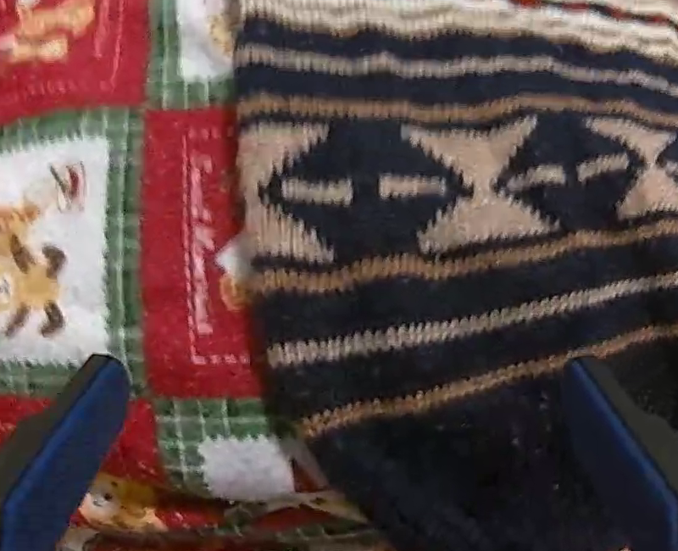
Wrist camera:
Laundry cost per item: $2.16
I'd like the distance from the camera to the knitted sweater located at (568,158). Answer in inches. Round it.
6 inches
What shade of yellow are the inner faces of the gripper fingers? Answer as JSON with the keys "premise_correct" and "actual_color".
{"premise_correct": false, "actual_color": "blue"}
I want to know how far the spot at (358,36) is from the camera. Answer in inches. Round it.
6 inches
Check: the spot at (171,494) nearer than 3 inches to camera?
No
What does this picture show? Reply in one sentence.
A dark knitted textile with tan and cream patterning lies beside a red, green and white printed fabric, with two blue-edged gripper fingers at the lower corners.
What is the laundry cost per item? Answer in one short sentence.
The laundry cost is $2.16 per item.
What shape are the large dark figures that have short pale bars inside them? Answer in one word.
Diamond
